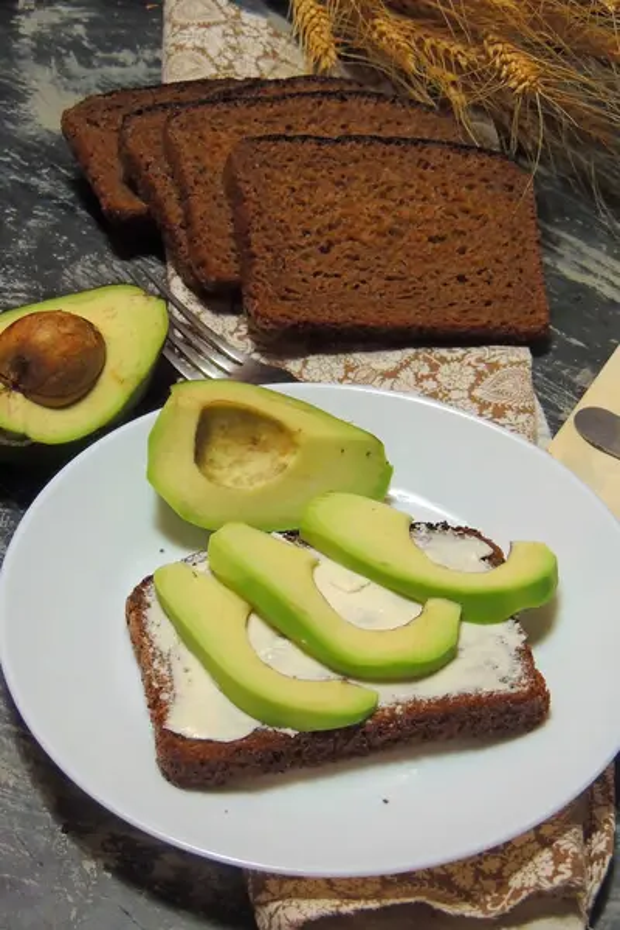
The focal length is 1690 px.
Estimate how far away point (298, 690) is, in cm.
47.3
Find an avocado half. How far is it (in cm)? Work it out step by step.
Pixel: (256, 454)
Edge pixels: (151, 448), (389, 467)
Apparent size = sqrt((389 - 151)**2 + (467 - 448)**2) = 239 px
True size ~ 7.5 cm
Depth = focal length * true size / apparent size = 1690 * 7.5 / 239 = 53.0 cm
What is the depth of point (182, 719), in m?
0.479
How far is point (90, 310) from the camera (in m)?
0.580
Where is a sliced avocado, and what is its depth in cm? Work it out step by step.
Pixel: (417, 571)
Edge pixels: (303, 521), (547, 599)
Apparent size = sqrt((547 - 303)**2 + (599 - 521)**2) = 256 px
True size ~ 7.6 cm
Depth = focal length * true size / apparent size = 1690 * 7.6 / 256 = 50.2 cm
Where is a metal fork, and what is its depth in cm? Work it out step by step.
Pixel: (205, 344)
Edge pixels: (126, 272), (285, 382)
Apparent size = sqrt((285 - 126)**2 + (382 - 272)**2) = 193 px
True size ~ 6.9 cm
Depth = focal length * true size / apparent size = 1690 * 6.9 / 193 = 60.4 cm
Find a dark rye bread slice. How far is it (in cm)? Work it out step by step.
Pixel: (330, 741)
Edge pixels: (151, 719), (547, 701)
Apparent size = sqrt((547 - 151)**2 + (719 - 701)**2) = 396 px
True size ~ 11.4 cm
Depth = focal length * true size / apparent size = 1690 * 11.4 / 396 = 48.7 cm
